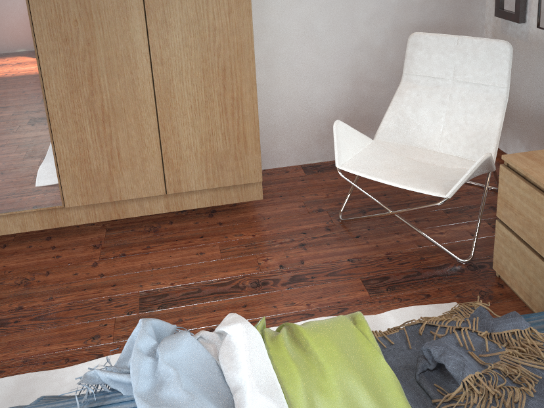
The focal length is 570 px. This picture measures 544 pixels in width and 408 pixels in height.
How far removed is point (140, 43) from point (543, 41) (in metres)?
1.91

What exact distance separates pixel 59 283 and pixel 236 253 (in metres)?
0.74

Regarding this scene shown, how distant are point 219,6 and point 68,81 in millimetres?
691

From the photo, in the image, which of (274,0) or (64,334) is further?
(274,0)

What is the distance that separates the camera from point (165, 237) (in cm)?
273

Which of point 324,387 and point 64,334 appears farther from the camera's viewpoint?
point 64,334

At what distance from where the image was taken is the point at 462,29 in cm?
314

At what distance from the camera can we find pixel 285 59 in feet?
9.92

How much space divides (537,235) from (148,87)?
5.14 feet

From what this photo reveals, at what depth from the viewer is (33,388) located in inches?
77.2

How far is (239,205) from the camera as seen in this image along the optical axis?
296 centimetres

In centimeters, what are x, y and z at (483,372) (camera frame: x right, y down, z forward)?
(48, 37, 141)

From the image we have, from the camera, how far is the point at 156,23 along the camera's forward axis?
2.24 meters

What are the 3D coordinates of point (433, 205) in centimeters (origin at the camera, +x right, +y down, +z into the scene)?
(63, 0, 229)

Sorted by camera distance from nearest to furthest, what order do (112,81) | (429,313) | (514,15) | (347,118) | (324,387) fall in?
(324,387), (429,313), (112,81), (514,15), (347,118)

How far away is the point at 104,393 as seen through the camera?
61.6 inches

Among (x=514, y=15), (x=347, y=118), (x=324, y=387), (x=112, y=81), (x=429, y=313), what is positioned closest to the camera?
(x=324, y=387)

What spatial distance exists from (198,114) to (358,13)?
114 centimetres

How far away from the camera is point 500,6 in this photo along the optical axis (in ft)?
9.56

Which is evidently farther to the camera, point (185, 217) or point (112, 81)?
point (185, 217)

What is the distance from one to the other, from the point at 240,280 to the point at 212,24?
105 cm

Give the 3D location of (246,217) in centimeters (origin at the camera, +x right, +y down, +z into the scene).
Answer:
(-13, 6, 285)

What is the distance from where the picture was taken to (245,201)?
2735mm
